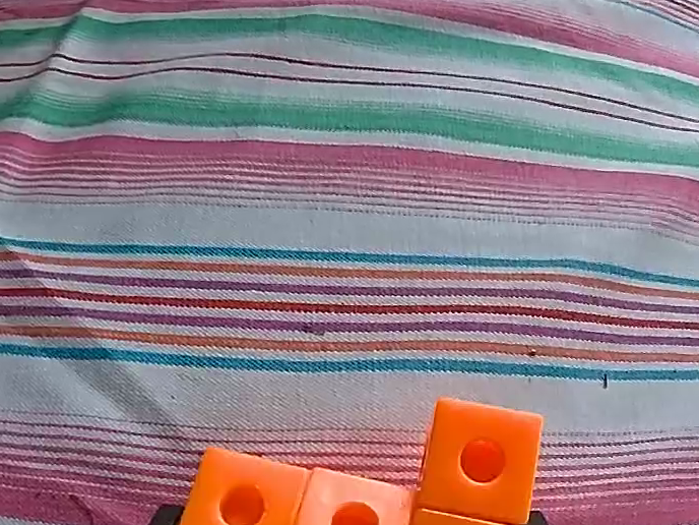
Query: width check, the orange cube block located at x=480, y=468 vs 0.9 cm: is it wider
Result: Yes
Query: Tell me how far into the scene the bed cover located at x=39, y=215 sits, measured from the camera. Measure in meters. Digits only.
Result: 0.151
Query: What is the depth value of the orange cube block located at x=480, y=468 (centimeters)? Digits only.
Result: 10.8
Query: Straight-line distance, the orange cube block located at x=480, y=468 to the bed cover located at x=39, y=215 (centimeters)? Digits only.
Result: 12.9
